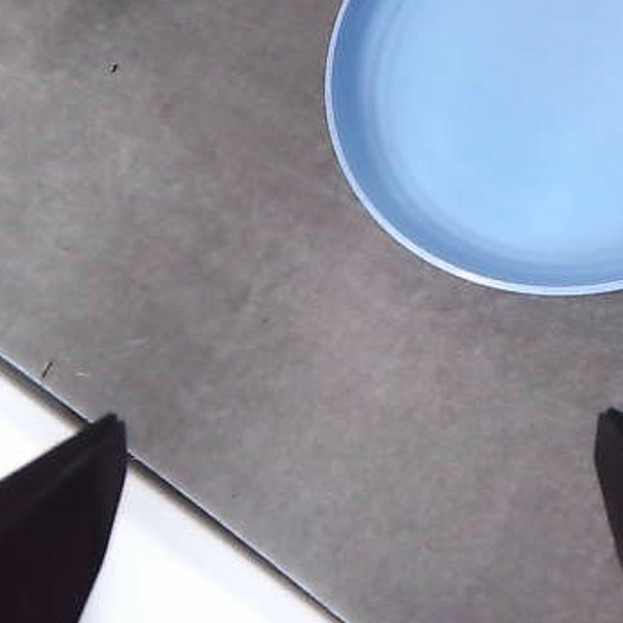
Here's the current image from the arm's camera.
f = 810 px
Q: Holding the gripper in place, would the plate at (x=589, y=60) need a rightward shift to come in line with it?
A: no
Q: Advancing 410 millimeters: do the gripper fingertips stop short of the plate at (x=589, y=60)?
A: no
